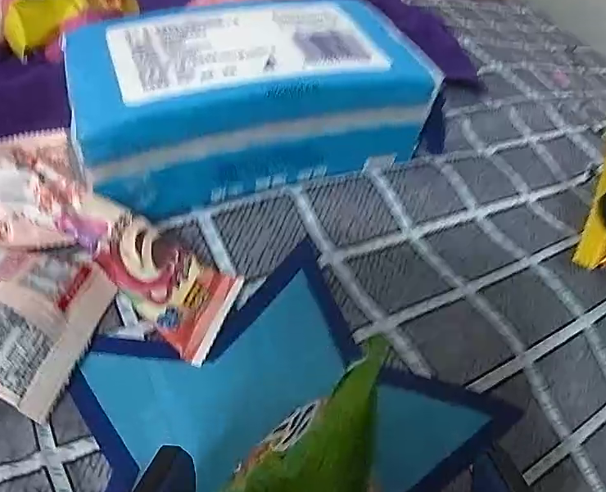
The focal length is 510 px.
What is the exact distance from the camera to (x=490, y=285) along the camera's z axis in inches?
8.16

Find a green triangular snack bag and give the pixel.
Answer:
(314,486)

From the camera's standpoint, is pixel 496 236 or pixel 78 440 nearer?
pixel 78 440

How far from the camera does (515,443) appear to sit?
0.161m

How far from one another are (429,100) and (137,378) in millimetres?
173

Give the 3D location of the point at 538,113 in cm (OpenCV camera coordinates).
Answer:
(16.2, -9.9, 31.9)

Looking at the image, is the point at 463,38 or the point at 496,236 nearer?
the point at 496,236

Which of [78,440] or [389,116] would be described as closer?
[78,440]

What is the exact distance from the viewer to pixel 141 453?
14.3 centimetres

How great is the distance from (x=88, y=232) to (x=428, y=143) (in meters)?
0.182

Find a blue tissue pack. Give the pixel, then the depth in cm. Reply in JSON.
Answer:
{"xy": [244, 101], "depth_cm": 18.6}

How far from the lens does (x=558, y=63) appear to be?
402 mm

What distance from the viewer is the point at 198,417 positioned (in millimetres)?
155

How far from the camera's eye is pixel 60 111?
235mm

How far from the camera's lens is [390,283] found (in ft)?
0.669

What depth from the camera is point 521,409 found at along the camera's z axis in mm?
169

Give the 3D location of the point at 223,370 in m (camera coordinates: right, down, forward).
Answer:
(-0.028, 0.043, 0.170)

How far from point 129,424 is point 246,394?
0.041 metres

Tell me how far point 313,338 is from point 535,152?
0.655 feet
